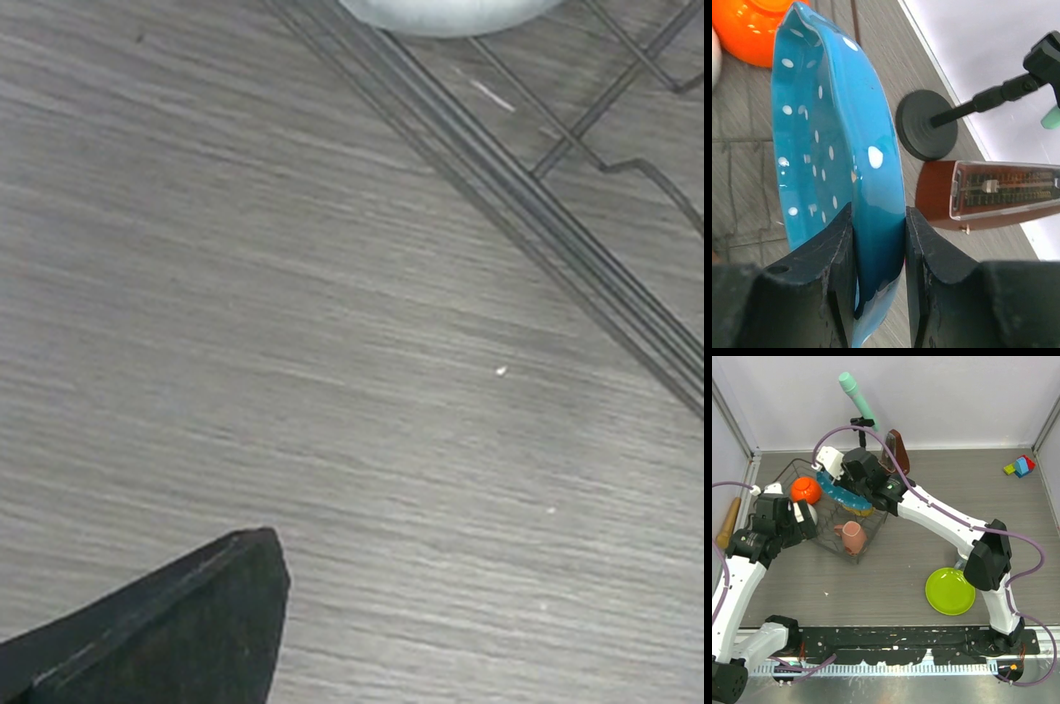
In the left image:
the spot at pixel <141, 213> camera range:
335 millimetres
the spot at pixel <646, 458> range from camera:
331 millimetres
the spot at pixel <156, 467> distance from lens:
339 millimetres
